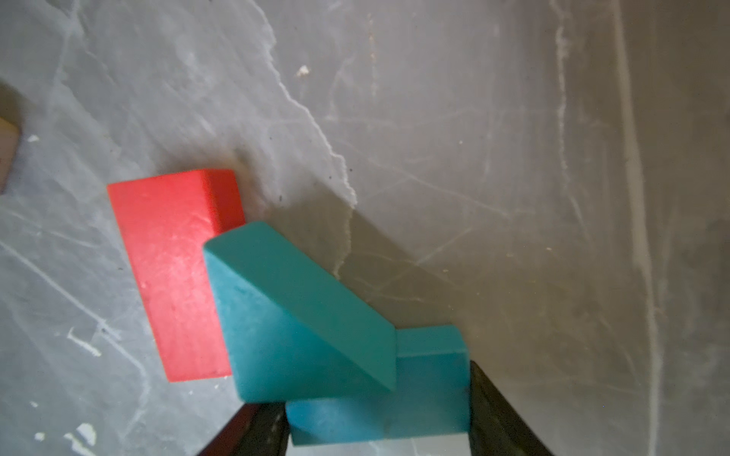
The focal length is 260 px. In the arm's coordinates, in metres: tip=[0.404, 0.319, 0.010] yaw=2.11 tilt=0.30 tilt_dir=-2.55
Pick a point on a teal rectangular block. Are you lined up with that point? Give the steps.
Teal rectangular block: pixel (430, 379)
Going straight down, the gripper lands at: (368, 373)
Gap right in the image ≈ 0.018 m
Gap up in the image ≈ 0.013 m, after correcting for the viewing angle (in raw pixels, the point is below the landing spot)
Image right, in the arm's axes = (cos(yaw), sin(yaw)) = (cos(2.11), sin(2.11)) = (-0.513, 0.858)
Image up, in the arm's axes = (-sin(yaw), cos(yaw)) = (-0.858, -0.513)
Move = gap right · image right + gap up · image up = 0.018 · (-0.513, 0.858) + 0.013 · (-0.858, -0.513) = (-0.020, 0.009) m
New position = tip + move = (0.404, 0.319) + (-0.020, 0.009) = (0.384, 0.328) m
Distance to move = √((-0.020)² + 0.009²) = 0.022 m
Lined up (within 0.02 m)? 0.022 ≥ 0.02, so no
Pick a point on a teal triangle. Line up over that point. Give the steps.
Teal triangle: pixel (291, 316)
Going straight down, the gripper lands at: (368, 373)
Gap right in the image ≈ -0.018 m
Gap up in the image ≈ 0.035 m
Image right, in the arm's axes = (cos(yaw), sin(yaw)) = (cos(2.11), sin(2.11)) = (-0.513, 0.858)
Image up, in the arm's axes = (-sin(yaw), cos(yaw)) = (-0.858, -0.513)
Move = gap right · image right + gap up · image up = -0.018 · (-0.513, 0.858) + 0.035 · (-0.858, -0.513) = (-0.021, -0.033) m
New position = tip + move = (0.404, 0.319) + (-0.021, -0.033) = (0.383, 0.286) m
Distance to move = √((-0.021)² + (-0.033)²) = 0.039 m
Already lined up (within 0.02 m)? 0.039 ≥ 0.02, so no
